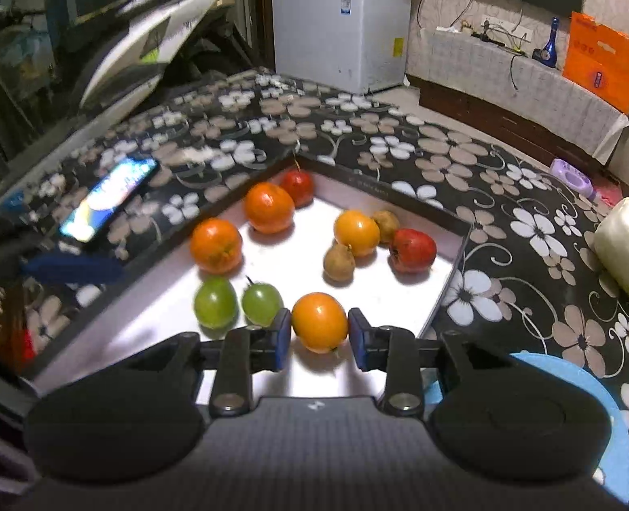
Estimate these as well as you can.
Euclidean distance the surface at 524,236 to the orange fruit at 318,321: 23.9 cm
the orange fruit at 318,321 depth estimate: 13.7 cm
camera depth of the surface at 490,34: 125.4 cm
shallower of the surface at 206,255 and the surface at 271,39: the surface at 206,255
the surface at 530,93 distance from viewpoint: 104.0 cm
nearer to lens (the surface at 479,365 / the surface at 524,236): the surface at 479,365
